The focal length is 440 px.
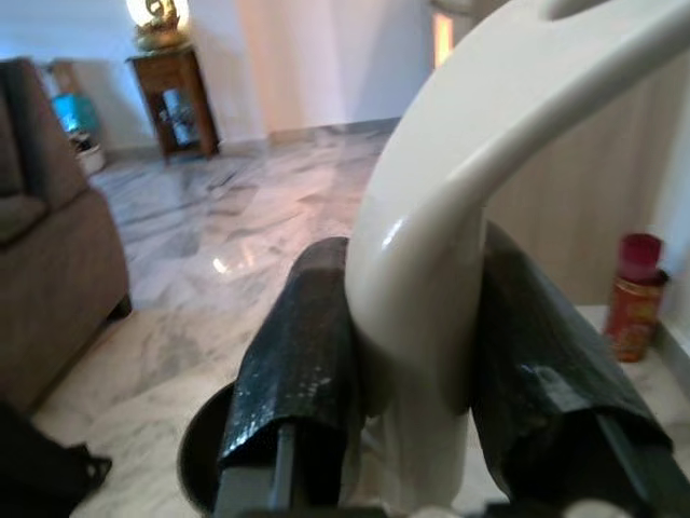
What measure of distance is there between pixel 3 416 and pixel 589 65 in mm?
1168

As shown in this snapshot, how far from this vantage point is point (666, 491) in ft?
0.24

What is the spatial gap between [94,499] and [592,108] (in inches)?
47.23

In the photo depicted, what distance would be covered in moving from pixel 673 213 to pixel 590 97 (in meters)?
1.15

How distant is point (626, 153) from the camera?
0.99 metres

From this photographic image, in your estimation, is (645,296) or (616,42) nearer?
(616,42)

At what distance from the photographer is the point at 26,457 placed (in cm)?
88.6

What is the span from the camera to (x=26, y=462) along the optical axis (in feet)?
2.90

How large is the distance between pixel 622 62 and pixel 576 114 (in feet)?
0.03

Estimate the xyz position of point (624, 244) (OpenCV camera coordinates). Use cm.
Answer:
(61.3, -1.7, 95.6)

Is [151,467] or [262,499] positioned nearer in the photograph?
[262,499]

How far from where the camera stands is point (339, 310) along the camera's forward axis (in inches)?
2.64

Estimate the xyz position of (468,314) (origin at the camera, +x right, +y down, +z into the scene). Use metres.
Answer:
(0.018, 0.009, 0.063)

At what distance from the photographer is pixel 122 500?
939mm

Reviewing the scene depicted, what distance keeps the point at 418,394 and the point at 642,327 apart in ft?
3.76

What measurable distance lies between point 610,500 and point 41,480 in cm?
114.0

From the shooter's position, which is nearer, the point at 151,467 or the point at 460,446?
the point at 460,446

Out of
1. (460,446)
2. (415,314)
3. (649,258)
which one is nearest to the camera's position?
(415,314)

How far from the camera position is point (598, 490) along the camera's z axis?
0.08 meters

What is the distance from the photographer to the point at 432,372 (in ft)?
0.22

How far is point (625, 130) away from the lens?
0.96m

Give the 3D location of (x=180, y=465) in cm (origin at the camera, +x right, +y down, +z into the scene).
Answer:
(-26.3, 33.9, 68.9)

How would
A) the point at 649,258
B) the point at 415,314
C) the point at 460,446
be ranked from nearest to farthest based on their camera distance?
1. the point at 415,314
2. the point at 460,446
3. the point at 649,258
